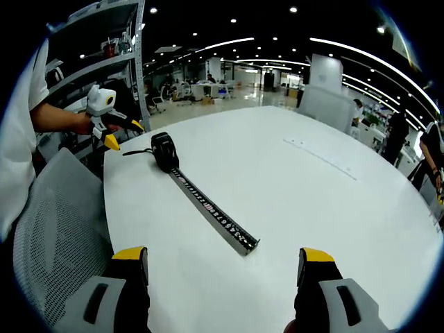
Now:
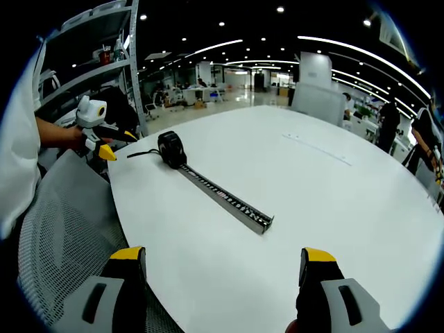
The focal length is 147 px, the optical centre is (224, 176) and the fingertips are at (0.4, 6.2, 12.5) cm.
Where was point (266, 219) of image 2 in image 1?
[251, 240]
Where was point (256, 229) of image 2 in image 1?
[239, 250]
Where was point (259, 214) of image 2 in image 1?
[245, 233]
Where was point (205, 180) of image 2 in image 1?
[194, 188]
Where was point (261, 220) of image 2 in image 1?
[246, 241]
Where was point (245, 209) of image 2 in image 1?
[230, 227]
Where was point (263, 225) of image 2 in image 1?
[247, 248]
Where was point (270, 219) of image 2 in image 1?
[256, 241]
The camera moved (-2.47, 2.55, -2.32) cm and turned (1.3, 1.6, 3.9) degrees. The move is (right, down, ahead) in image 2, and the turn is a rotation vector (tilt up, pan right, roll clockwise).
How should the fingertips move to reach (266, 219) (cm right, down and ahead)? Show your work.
In image 1: (251, 240)
Lens distortion: too large to triangulate
Depth by eye ≈ 21.1 cm
Right of the camera ≈ 6.4 cm
Down from the camera ≈ 6.5 cm
From the fingertips = (right, down, depth) − fingertips = (6.4, 6.5, 21.1) − (0.4, 6.2, 12.5) = (6.0, 0.3, 8.6) cm
Would closing now pinch that exact spot? no
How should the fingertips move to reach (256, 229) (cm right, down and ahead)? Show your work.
In image 1: (239, 250)
Lens distortion: too large to triangulate
Depth by eye ≈ 20.6 cm
Right of the camera ≈ 4.8 cm
Down from the camera ≈ 7.9 cm
From the fingertips = (right, down, depth) − fingertips = (4.8, 7.9, 20.6) − (0.4, 6.2, 12.5) = (4.4, 1.7, 8.1) cm
Would closing now pinch that exact spot? no
